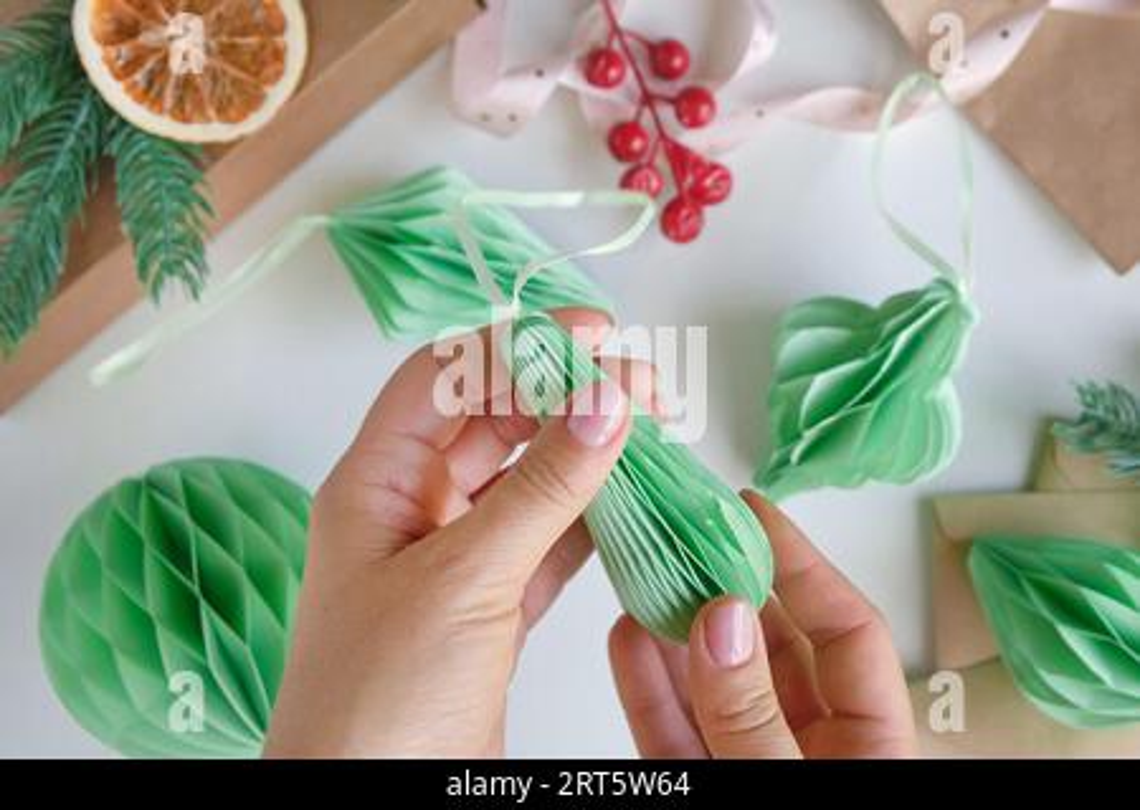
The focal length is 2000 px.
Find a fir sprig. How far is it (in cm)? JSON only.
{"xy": [160, 206], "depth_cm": 56.9}
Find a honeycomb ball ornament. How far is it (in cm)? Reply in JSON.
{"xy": [178, 608], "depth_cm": 58.5}
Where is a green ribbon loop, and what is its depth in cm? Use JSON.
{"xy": [209, 302], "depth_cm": 62.7}
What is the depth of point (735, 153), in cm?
63.4
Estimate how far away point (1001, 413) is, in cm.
63.2
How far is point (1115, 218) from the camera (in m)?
0.625
